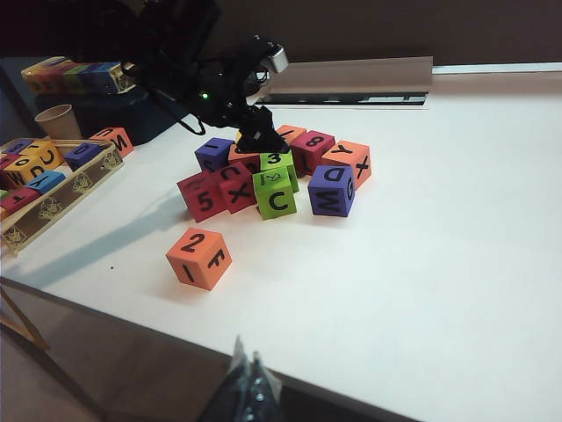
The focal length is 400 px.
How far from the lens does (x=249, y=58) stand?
18.90 inches

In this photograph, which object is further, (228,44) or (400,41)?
(228,44)

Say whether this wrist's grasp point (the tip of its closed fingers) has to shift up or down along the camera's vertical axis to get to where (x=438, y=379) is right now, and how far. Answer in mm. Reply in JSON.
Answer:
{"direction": "down", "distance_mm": 111}

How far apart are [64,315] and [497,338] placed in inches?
63.64

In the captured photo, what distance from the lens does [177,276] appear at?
1.657 feet

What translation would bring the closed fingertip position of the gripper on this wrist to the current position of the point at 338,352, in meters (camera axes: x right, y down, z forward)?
(0.060, 0.102, 0.294)

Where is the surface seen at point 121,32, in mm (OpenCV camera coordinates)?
(-163, -176, 398)

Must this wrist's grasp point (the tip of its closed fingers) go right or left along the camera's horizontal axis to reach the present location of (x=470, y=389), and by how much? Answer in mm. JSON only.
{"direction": "right", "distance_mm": 164}

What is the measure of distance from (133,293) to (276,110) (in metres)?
0.500

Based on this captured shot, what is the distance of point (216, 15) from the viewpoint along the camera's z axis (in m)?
0.449

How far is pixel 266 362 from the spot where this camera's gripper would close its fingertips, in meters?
0.323

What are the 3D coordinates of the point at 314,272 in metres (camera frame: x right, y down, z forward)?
(0.034, 0.074, 0.476)

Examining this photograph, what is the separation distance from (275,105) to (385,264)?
1.708 feet

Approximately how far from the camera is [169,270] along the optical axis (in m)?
0.533

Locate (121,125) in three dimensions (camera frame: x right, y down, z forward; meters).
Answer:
(-0.339, -0.174, 0.827)

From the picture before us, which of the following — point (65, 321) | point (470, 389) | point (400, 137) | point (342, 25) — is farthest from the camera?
point (65, 321)

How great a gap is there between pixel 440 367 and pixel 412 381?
30mm

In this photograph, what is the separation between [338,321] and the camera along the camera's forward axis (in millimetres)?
417

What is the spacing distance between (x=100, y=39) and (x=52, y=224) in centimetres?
40.9

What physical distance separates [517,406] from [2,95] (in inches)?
134.77

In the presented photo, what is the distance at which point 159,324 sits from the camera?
0.464m

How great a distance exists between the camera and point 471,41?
0.760 metres

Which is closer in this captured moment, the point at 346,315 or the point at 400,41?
the point at 346,315

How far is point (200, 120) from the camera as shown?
0.496 m

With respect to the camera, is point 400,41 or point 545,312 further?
point 400,41

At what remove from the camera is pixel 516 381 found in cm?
33.6

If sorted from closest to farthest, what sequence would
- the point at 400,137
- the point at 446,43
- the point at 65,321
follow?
the point at 400,137, the point at 446,43, the point at 65,321
